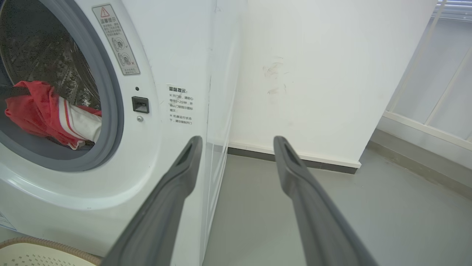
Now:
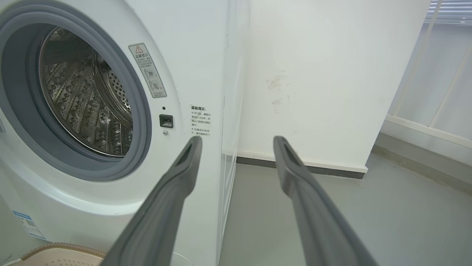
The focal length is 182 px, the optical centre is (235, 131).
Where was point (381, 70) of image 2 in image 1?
[384, 62]
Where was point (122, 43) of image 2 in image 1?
[84, 4]
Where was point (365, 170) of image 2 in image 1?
[359, 165]
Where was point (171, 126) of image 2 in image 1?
[146, 111]
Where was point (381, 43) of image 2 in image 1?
[386, 33]
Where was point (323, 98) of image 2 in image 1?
[322, 89]
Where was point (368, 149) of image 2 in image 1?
[363, 145]
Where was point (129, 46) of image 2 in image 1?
[93, 8]
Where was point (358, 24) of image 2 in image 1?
[364, 10]
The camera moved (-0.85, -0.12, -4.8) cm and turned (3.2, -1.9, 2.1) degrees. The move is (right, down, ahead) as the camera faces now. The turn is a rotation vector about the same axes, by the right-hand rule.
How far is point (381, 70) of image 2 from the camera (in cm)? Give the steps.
Same point in image 1: (384, 62)
Lens distortion: small
Without the rotation = (384, 62) rotated by (-3.2, 1.9, -2.1) degrees = (389, 66)
Shift in x = 389 - 381 = 8 px, too small to triangulate
Estimated depth ~ 75.5 cm
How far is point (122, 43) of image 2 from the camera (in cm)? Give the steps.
Same point in image 1: (84, 4)
Lens distortion: too large to triangulate
Estimated depth ~ 26.6 cm
